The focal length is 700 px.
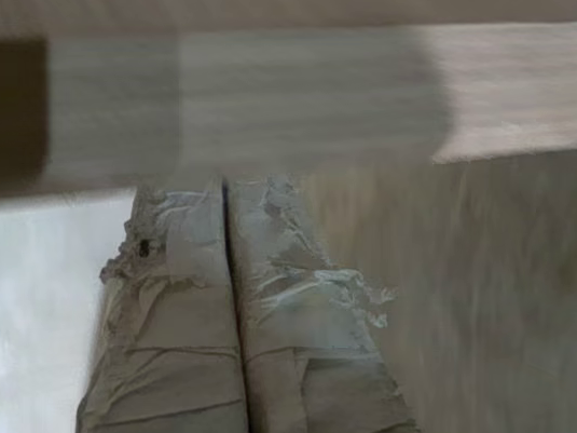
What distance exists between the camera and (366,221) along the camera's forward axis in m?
0.523

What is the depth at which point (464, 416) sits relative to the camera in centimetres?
46.1

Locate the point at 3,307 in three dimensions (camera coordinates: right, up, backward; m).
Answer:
(-0.295, -0.095, -0.683)

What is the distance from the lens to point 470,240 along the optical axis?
43.9cm

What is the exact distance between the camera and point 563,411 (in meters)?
0.398

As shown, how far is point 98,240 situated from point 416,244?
0.342 m

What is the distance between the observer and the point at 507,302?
42.1 cm

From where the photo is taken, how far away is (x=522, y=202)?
1.322ft

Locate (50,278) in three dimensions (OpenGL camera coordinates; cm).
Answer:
(-24.5, -6.3, -68.5)

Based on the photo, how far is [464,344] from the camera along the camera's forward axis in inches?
17.85

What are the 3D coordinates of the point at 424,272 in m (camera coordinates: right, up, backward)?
(0.085, -0.036, -0.477)

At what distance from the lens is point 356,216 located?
0.532 m

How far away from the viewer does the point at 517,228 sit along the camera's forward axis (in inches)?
16.07
